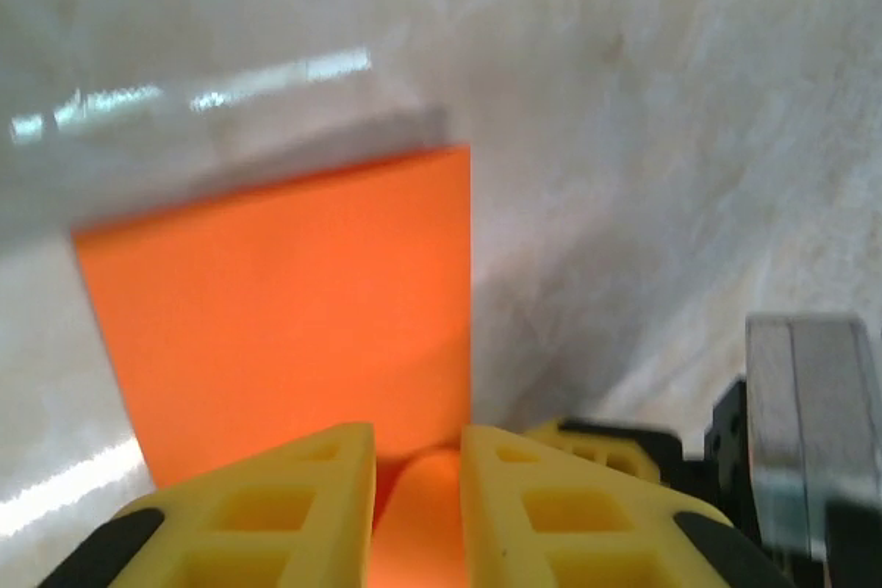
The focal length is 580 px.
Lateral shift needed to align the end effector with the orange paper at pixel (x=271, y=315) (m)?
left 0.035 m
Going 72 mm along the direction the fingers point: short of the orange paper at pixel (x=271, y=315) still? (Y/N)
N
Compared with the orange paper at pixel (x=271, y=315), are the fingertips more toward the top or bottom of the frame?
bottom
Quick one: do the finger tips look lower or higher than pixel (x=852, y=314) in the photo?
lower
